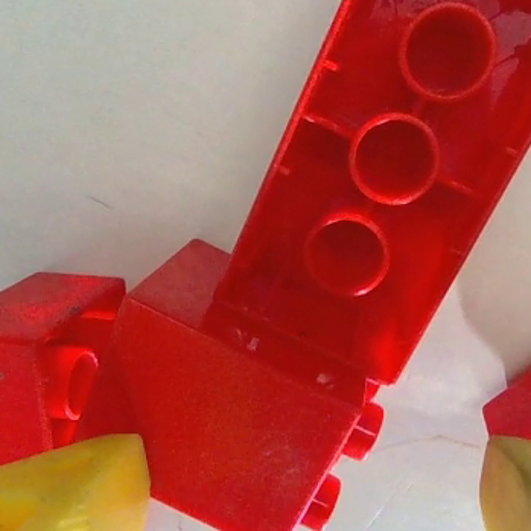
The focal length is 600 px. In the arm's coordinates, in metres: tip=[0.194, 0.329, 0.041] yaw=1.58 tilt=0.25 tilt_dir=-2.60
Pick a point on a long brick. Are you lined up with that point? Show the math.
Long brick: at (432, 145)
Going straight down, the gripper lands at: (316, 464)
Gap right in the picture ≈ 0.015 m
Gap up in the picture ≈ 0.050 m
Picture right, in the arm's axes = (cos(yaw), sin(yaw)) = (cos(1.58), sin(1.58)) = (-0.009, 1.000)
Picture up, in the arm's axes = (-sin(yaw), cos(yaw)) = (-1.000, -0.009)
Move = gap right × picture right + gap up × picture up = 0.015 × (-0.009, 1.000) + 0.050 × (-1.000, -0.009) = (-0.050, 0.015) m
Goal = tip + move = (0.194, 0.329) + (-0.050, 0.015) = (0.144, 0.344) m
Length of the move = √((-0.050)² + 0.015²) = 0.052 m
Lined up (within 0.02 m)? 0.052 ≥ 0.02, so no
